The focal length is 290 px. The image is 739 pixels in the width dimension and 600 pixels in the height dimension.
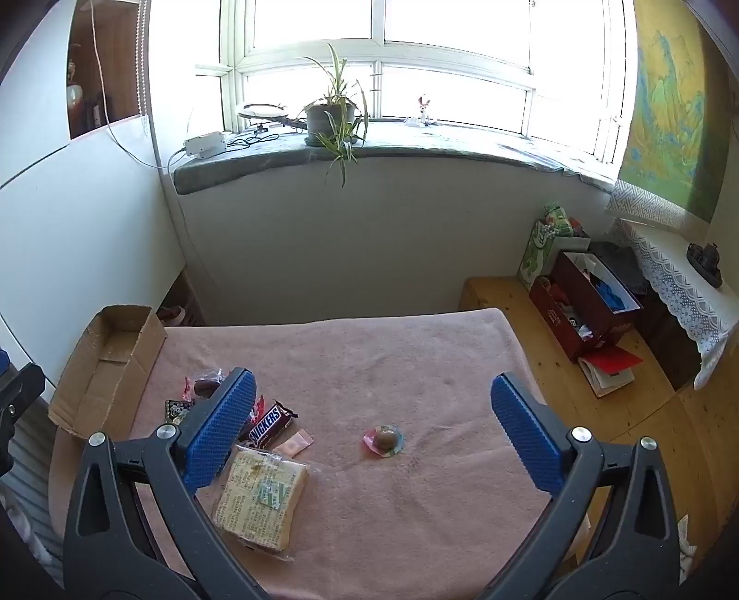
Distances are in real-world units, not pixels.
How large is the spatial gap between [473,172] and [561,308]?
1.601 feet

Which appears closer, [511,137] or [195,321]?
[195,321]

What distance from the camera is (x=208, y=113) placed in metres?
0.922

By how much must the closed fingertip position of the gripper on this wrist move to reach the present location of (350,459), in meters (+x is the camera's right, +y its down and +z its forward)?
(-0.025, 0.152, 0.150)

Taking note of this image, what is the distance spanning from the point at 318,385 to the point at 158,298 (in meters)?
0.618

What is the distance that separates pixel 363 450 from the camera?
288mm

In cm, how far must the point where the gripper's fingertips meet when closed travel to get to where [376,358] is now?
26.9

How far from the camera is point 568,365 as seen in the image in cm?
65.2

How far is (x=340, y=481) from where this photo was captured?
0.846 ft

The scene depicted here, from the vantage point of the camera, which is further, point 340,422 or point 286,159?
point 286,159

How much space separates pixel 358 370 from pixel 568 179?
890mm

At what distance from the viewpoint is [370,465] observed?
27.4cm

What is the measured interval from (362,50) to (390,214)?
0.946m

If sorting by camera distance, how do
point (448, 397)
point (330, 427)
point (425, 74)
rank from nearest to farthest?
point (330, 427), point (448, 397), point (425, 74)

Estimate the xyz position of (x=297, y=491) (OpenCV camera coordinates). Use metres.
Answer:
(-0.077, 0.205, 0.233)

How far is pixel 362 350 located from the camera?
1.319ft

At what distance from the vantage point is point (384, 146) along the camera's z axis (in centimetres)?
65.6

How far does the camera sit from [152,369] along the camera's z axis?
1.145 ft

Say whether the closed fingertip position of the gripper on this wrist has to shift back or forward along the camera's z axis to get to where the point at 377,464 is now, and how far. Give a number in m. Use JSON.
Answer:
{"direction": "forward", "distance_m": 0.145}

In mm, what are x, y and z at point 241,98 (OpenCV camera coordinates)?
(-640, -953, 1049)

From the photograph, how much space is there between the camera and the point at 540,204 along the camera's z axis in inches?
30.70

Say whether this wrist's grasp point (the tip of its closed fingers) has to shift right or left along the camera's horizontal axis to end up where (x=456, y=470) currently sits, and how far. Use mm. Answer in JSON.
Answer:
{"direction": "right", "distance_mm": 93}

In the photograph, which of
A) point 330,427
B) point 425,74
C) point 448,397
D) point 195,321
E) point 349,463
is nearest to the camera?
point 349,463

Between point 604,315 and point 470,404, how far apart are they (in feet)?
1.845

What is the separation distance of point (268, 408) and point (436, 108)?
1487mm

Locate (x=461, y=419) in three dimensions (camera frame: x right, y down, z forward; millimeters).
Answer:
(111, 158, 315)

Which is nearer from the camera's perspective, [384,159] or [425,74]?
[384,159]
